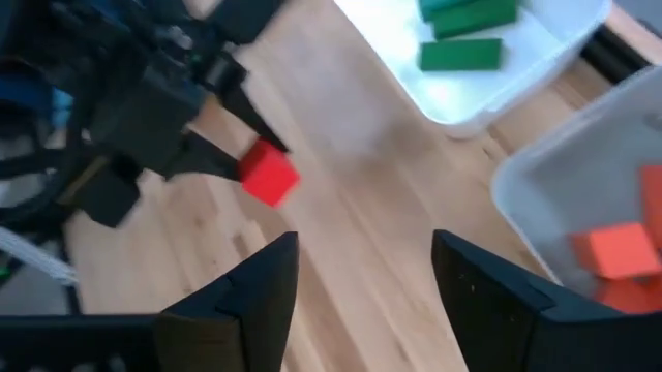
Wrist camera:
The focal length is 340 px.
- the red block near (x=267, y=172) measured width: 4 cm
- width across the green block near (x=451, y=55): 3 cm
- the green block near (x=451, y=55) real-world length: 7 cm
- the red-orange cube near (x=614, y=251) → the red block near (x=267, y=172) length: 23 cm
